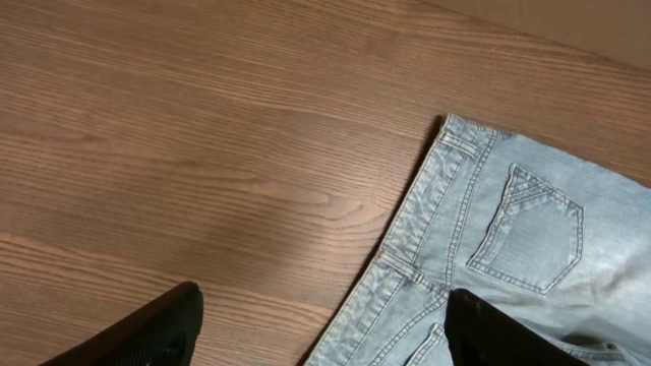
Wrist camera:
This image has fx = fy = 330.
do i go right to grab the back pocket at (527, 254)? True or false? true
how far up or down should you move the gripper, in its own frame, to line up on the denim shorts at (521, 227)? 14.7cm down
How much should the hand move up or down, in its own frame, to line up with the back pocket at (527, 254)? 17.6cm down
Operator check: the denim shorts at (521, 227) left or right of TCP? right
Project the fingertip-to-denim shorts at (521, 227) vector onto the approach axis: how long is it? around 26.0cm
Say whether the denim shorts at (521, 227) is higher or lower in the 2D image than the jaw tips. higher
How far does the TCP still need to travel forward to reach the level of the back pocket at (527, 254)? around 24.4cm
